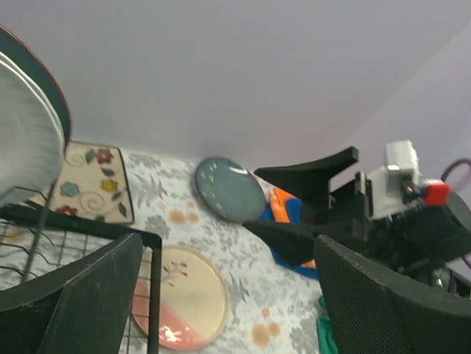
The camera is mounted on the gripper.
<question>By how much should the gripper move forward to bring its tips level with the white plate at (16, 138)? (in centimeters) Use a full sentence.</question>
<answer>The approach-axis offset between the TCP and the white plate at (16, 138) is 16.3 cm.</answer>
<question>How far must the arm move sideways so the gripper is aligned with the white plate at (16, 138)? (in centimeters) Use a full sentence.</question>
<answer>The off-center distance of the white plate at (16, 138) from the gripper centerline is 20.5 cm to the left.</answer>
